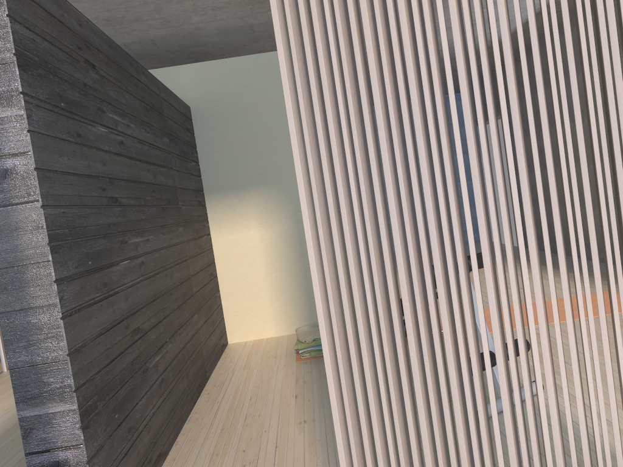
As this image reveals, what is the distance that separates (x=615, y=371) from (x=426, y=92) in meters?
2.39

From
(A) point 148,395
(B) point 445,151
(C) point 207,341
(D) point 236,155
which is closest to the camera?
(B) point 445,151

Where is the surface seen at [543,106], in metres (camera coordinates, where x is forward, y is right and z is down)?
(1.29, 0.55, -0.30)

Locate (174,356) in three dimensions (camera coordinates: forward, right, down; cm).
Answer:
(308, -78, 70)

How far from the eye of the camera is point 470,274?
21.6 feet

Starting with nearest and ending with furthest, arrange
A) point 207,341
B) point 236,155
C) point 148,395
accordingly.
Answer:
point 148,395, point 207,341, point 236,155

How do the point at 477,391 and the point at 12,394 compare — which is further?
the point at 12,394

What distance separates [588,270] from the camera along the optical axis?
575 cm

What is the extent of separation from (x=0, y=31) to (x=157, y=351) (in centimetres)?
166

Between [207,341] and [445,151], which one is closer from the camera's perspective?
[445,151]

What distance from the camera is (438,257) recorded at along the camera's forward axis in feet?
4.27

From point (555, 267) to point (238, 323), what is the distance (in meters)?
3.75

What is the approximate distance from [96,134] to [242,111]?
2.49 m

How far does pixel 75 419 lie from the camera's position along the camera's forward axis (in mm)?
1829

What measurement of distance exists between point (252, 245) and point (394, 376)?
3.59m

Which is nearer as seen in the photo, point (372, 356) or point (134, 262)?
point (372, 356)

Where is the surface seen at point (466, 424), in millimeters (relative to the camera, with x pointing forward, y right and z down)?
(1360, 392, 481)

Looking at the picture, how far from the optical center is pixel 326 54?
50.7 inches

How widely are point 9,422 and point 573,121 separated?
622 cm

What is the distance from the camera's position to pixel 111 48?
2.77 metres

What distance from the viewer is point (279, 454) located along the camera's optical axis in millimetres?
2530

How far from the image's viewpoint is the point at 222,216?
4.82 metres

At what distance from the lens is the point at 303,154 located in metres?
1.30
